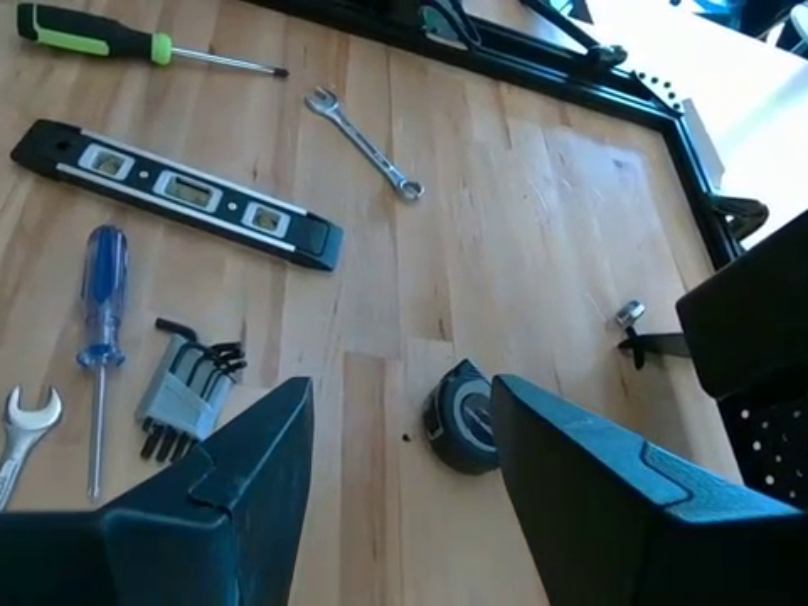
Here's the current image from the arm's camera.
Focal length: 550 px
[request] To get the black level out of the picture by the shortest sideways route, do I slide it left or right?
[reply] left
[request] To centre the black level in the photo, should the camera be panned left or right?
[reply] left
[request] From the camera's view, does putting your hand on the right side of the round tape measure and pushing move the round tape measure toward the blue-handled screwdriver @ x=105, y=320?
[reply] yes
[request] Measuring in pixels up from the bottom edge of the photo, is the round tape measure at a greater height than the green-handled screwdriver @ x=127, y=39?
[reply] no
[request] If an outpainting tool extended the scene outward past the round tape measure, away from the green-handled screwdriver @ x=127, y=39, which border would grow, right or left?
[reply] right
